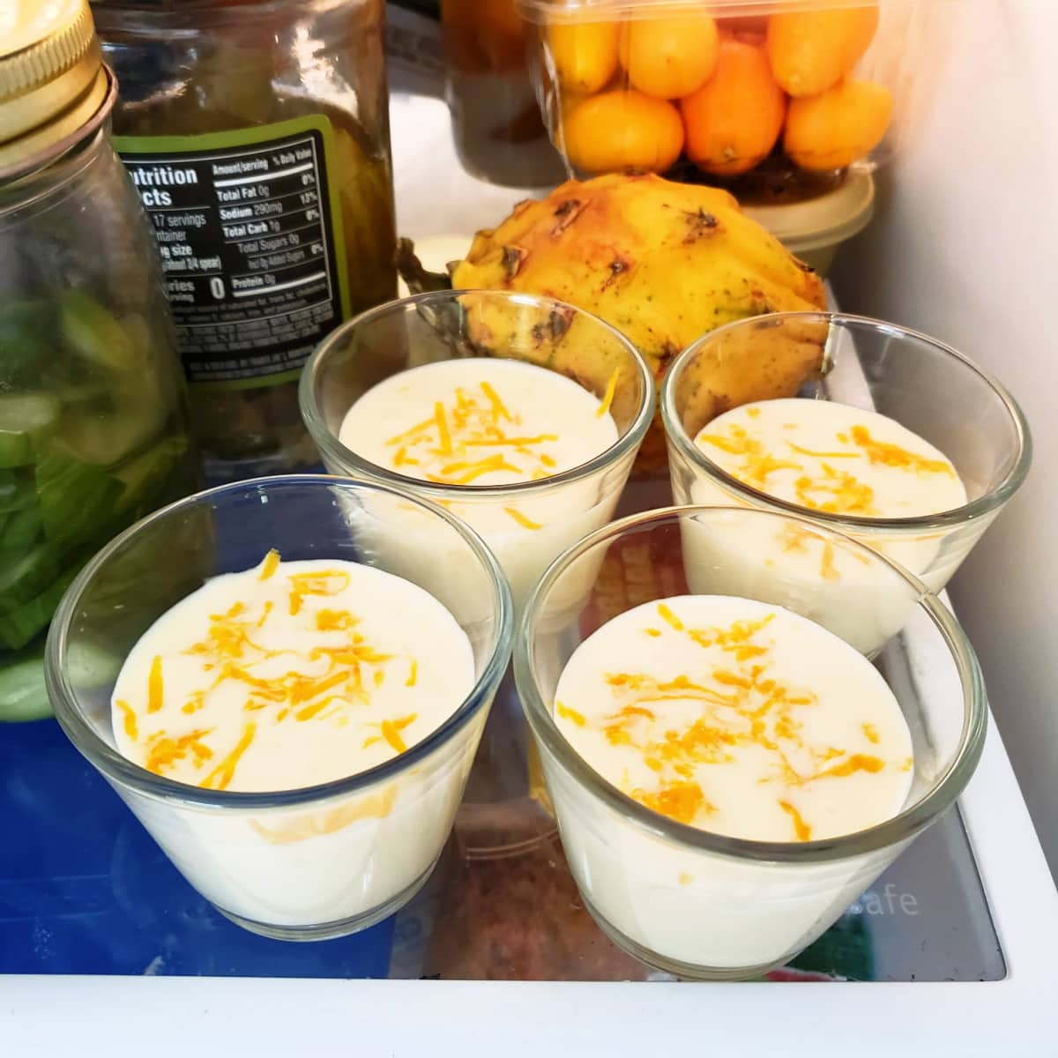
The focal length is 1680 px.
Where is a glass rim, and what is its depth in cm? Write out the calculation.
Pixel: (732, 843)
Edges: (513, 656), (973, 763)
Apparent span = √((973 − 513)² + (763 − 656)²) = 472 px
Real span ≈ 8.7 cm
Distance from the camera = focal length × real span ÷ apparent span = 1680 × 8.7 ÷ 472 = 31.0 cm
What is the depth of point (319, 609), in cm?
36.0
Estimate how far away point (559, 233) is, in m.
0.418
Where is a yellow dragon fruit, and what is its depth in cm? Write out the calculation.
Pixel: (655, 275)
Edges: (483, 231), (820, 342)
Apparent span = √((820 − 483)² + (342 − 231)²) = 355 px
Real span ≈ 8.8 cm
Distance from the camera = focal length × real span ÷ apparent span = 1680 × 8.8 ÷ 355 = 41.6 cm
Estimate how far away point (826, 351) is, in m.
0.429
